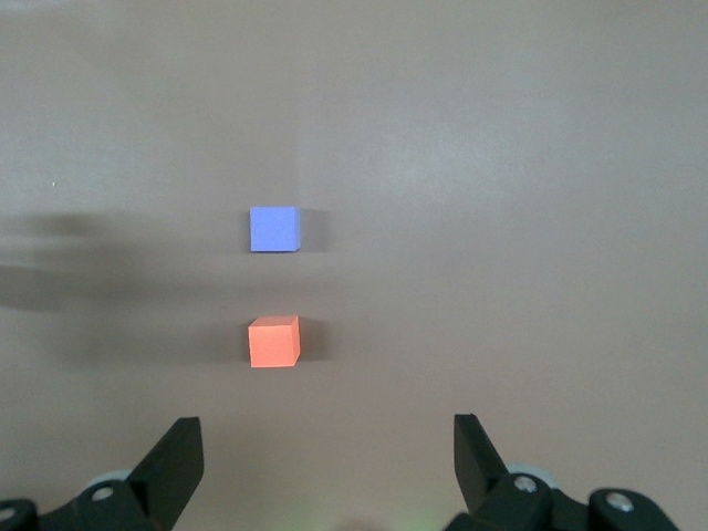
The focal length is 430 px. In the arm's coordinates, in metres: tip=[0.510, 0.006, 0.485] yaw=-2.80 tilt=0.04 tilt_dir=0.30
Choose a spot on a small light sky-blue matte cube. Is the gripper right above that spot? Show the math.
Small light sky-blue matte cube: pixel (273, 224)
Spot straight below the gripper: (360, 269)
Gap right in the image ≈ -0.115 m
Gap up in the image ≈ 0.072 m
Image right, in the arm's axes = (cos(yaw), sin(yaw)) = (cos(-2.80), sin(-2.80)) = (-0.942, -0.335)
Image up, in the arm's axes = (-sin(yaw), cos(yaw)) = (0.335, -0.942)
Move = gap right × image right + gap up × image up = -0.115 × (-0.942, -0.335) + 0.072 × (0.335, -0.942) = (0.132, -0.029) m
Goal = tip + move = (0.510, 0.006) + (0.132, -0.029) = (0.642, -0.023) m
Distance to move = √(0.132² + (-0.029)²) = 0.135 m
Lined up (within 0.02 m)? 0.135 ≥ 0.02, so no
